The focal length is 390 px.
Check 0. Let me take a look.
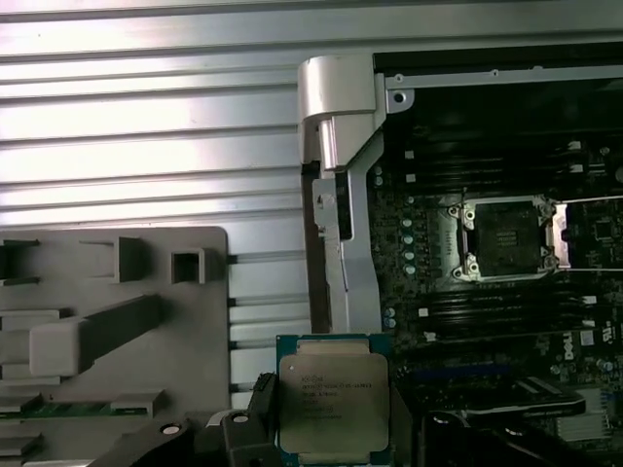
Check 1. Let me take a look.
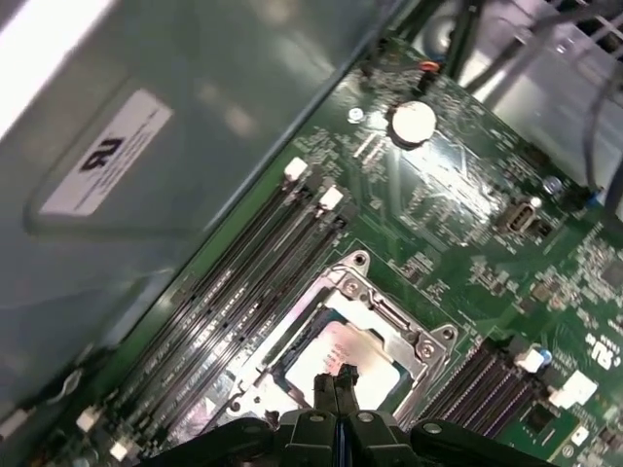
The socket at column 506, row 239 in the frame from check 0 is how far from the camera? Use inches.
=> 13.5 in
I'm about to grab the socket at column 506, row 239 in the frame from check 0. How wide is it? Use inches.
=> 3.2 in
